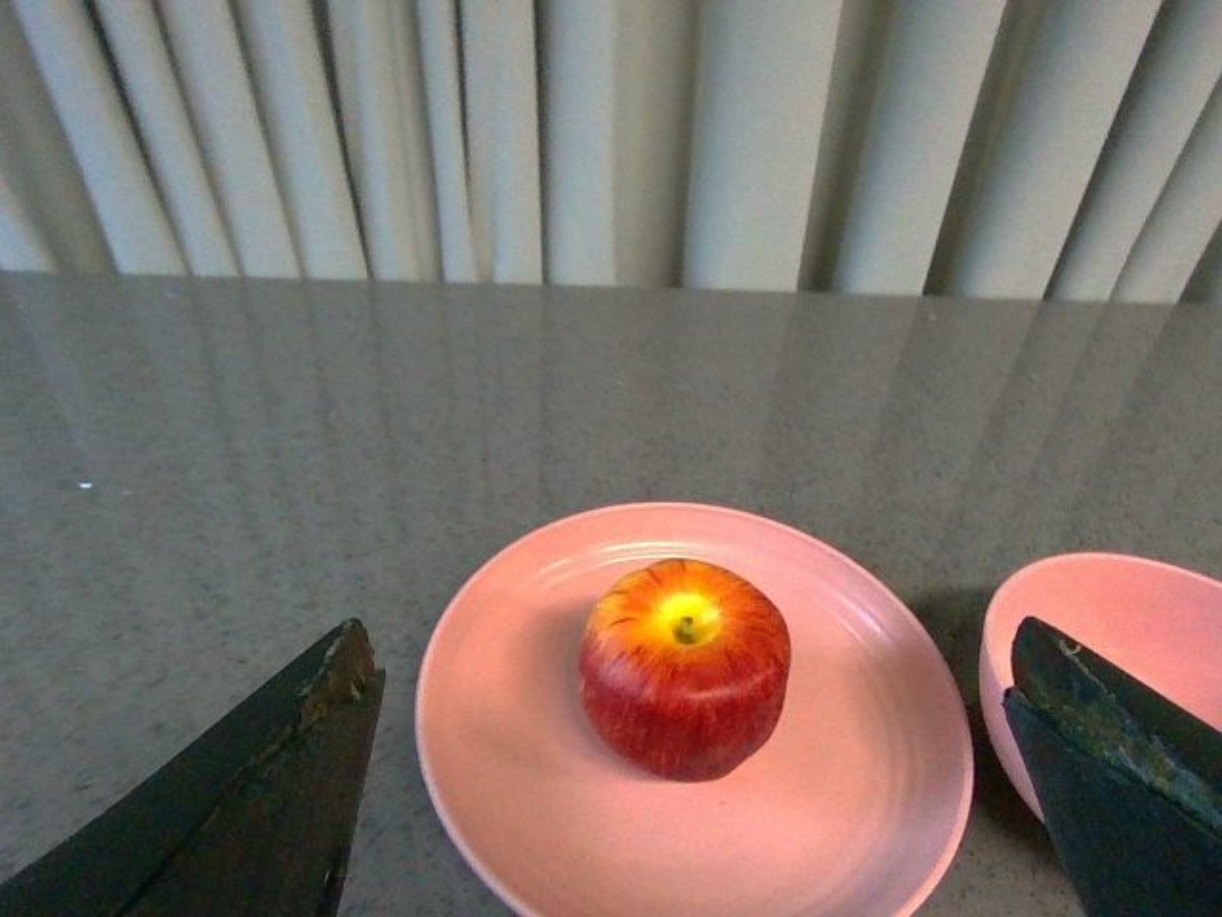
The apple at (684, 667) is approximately 6.6 cm in width.
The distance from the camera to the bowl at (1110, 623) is 30.2 cm.
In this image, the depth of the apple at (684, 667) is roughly 23.1 cm.
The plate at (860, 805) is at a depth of 26.1 cm.
